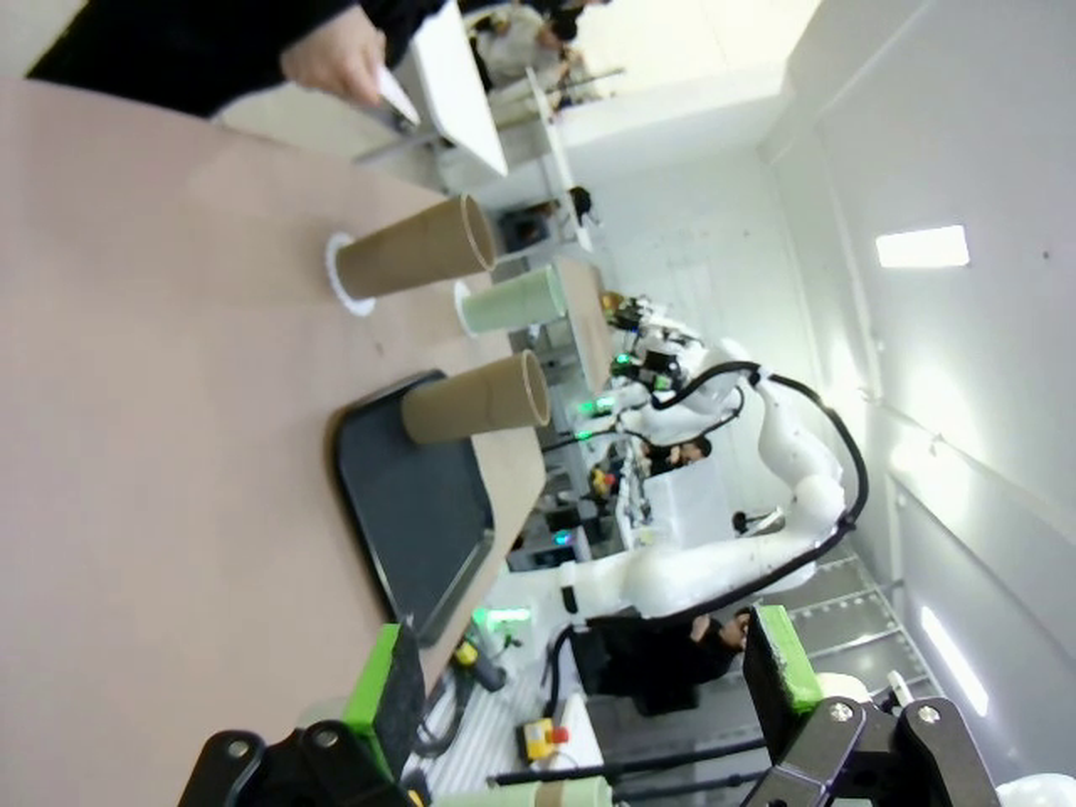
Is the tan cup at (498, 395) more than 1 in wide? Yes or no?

Yes

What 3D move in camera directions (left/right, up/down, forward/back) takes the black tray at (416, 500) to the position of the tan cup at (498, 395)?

3.8 in right, 4.6 in up, 1.0 in back

